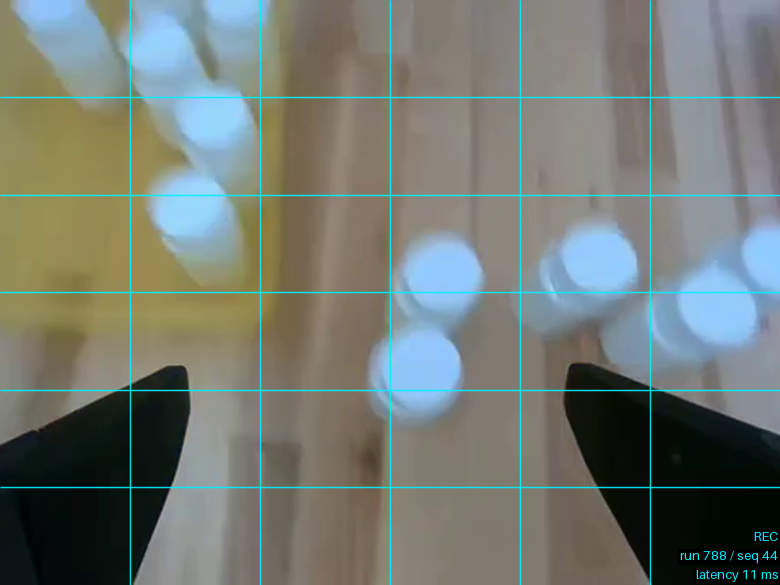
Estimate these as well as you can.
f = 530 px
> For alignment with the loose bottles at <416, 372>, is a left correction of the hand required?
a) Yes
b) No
b
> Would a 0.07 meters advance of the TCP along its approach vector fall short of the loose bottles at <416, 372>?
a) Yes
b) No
a
